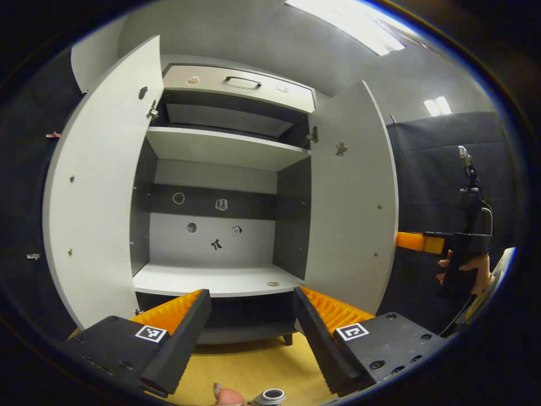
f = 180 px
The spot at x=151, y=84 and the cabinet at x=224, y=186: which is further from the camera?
The cabinet at x=224, y=186
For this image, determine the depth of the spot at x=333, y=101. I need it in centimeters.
41.0 centimeters
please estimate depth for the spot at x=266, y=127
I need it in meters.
0.670 meters
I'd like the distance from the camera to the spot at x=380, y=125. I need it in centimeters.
28.6 centimeters
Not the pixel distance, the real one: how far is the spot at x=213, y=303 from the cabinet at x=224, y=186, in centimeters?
54.9 centimeters
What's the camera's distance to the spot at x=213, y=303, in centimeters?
61.0 centimeters
